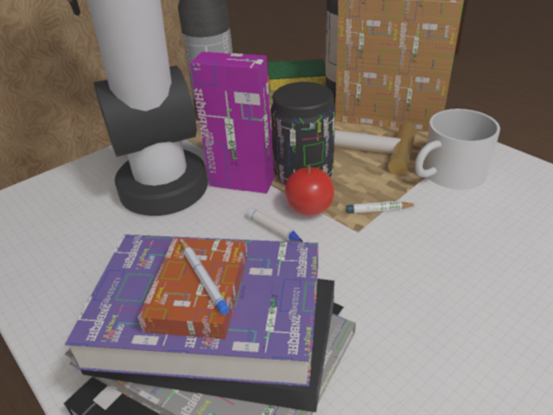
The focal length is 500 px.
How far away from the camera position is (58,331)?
1.721 ft

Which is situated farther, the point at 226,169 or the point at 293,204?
the point at 226,169

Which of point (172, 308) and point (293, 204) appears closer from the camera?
point (172, 308)

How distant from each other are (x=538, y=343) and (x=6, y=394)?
155.4 centimetres

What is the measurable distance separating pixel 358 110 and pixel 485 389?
0.497m

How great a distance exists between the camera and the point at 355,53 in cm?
76.3

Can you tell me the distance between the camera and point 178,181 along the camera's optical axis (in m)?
0.667

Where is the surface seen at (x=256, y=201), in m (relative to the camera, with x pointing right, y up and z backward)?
(-0.028, 0.008, -0.682)

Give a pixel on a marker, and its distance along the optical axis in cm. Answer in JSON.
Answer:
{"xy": [378, 207], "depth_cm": 64.4}

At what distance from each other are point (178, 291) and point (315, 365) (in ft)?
0.407

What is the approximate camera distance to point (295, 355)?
368 mm

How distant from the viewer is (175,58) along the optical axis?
3.879 ft

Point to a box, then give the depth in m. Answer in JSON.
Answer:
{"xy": [234, 119], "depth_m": 0.632}

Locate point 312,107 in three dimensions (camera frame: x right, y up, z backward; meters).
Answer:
(0.045, 0.125, -0.624)

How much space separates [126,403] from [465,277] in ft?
1.221

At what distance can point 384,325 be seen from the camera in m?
0.508

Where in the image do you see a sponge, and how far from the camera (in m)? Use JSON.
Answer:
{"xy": [295, 73], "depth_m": 0.940}

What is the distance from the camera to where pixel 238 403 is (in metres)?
0.409

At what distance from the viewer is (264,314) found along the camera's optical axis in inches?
15.75

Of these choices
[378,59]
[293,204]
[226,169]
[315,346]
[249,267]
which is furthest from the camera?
[378,59]
